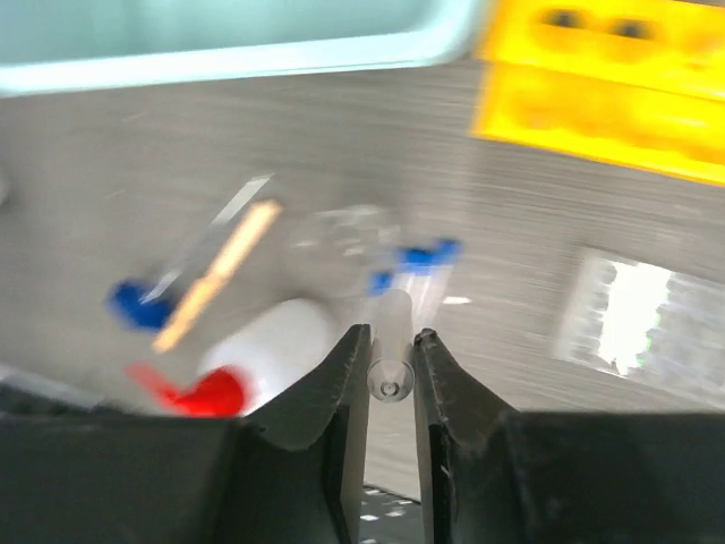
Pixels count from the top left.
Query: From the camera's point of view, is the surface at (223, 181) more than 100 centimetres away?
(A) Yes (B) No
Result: B
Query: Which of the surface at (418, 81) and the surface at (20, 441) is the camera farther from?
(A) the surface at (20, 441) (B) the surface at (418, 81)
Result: B
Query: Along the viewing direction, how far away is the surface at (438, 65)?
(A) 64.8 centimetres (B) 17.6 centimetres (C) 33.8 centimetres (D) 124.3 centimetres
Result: C
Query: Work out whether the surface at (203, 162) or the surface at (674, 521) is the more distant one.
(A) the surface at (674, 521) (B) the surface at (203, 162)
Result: B
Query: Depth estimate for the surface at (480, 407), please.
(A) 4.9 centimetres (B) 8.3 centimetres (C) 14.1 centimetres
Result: B
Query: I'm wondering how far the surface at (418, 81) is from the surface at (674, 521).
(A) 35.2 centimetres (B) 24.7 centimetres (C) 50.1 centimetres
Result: A
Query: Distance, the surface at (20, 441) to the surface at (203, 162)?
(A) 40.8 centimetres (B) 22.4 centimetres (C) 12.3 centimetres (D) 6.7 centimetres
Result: A
